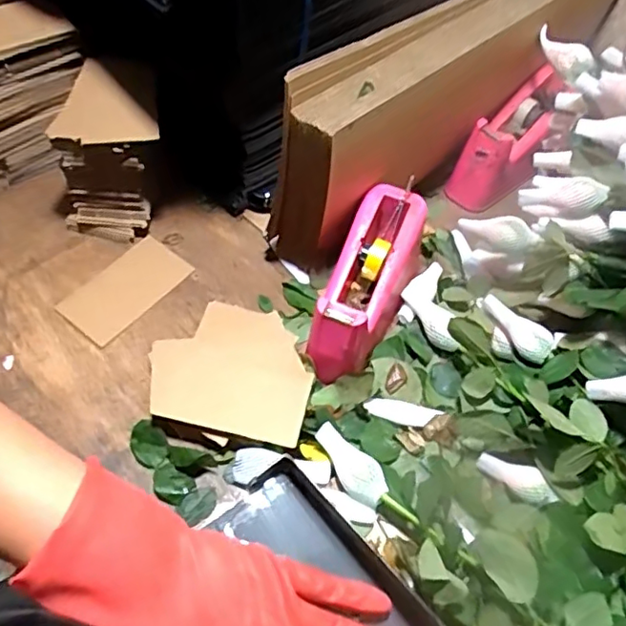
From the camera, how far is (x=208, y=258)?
2.296 feet

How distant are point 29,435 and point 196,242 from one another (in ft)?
1.357

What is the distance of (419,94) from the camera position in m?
0.555

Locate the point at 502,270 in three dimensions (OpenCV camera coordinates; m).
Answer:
(0.204, -0.046, 0.646)

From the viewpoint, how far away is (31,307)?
0.648 meters

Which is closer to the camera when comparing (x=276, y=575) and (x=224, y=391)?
(x=276, y=575)

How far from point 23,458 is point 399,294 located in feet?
1.375

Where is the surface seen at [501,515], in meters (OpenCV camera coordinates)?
(0.167, 0.180, 0.533)

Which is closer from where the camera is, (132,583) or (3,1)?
(132,583)

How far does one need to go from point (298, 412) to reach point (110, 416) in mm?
185

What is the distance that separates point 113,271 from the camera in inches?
26.15

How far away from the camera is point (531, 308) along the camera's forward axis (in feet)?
2.038

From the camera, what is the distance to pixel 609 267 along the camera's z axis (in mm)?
572

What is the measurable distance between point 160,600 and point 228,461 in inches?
10.23

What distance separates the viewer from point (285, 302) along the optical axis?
0.666m

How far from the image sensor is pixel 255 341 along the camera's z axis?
0.601 metres

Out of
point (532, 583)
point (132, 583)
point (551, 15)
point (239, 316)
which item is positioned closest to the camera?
point (132, 583)

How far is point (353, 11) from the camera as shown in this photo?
1.994 ft

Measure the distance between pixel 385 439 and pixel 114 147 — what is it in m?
0.396

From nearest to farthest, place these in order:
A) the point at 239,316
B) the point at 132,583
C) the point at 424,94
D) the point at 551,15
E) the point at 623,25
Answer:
1. the point at 132,583
2. the point at 424,94
3. the point at 239,316
4. the point at 551,15
5. the point at 623,25

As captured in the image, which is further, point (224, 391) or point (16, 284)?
point (16, 284)

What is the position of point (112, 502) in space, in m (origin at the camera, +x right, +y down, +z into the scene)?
(-0.104, 0.098, 0.311)

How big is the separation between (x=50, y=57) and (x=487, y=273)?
0.546m
